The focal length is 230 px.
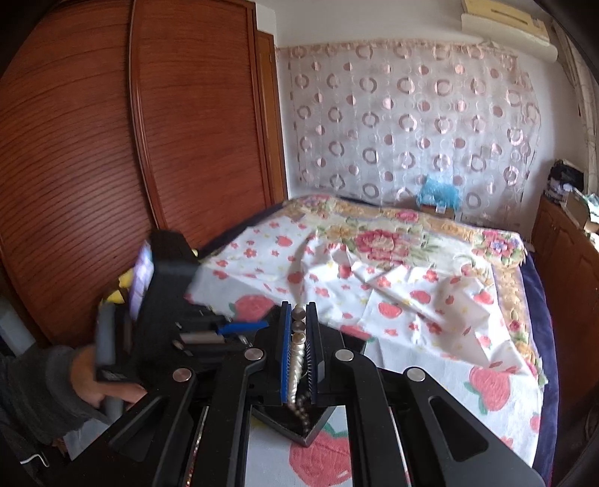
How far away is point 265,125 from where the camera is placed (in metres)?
1.18

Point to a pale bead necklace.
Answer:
(297, 360)

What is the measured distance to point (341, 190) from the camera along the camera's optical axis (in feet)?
6.94

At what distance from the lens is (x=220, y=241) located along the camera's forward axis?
1048mm

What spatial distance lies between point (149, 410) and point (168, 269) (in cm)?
8.1

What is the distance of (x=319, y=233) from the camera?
1.11m

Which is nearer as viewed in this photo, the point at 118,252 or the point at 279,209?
the point at 118,252

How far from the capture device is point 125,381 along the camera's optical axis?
10.6 centimetres

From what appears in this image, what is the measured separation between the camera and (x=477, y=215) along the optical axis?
4.772 feet

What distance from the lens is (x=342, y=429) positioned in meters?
0.19

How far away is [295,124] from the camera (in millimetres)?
1989

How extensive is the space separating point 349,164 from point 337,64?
0.96 meters

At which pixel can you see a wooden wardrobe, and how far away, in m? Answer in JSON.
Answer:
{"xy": [112, 149], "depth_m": 0.576}

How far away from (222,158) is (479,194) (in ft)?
6.11

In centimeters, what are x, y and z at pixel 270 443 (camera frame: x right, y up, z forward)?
(-2.9, -20.4, 18.3)

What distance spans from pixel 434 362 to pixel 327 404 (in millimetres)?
261

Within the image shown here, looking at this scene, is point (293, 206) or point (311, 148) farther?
point (311, 148)

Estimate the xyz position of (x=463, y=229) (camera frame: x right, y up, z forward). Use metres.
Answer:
(0.884, 0.126, 1.005)

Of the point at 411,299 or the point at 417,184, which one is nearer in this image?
the point at 411,299
